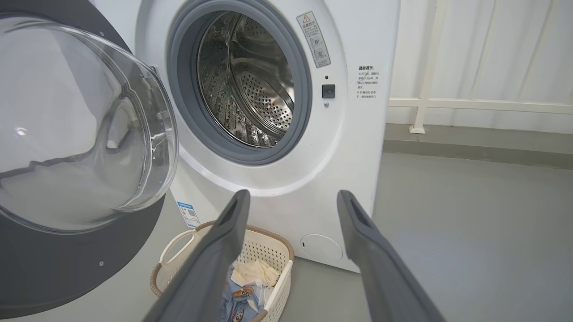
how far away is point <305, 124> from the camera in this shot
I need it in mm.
408 millimeters from the camera.

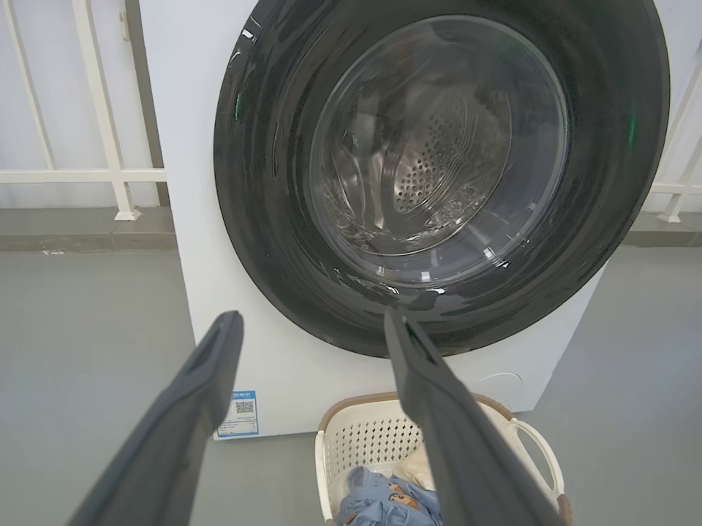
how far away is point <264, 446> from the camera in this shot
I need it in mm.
580 millimeters from the camera.

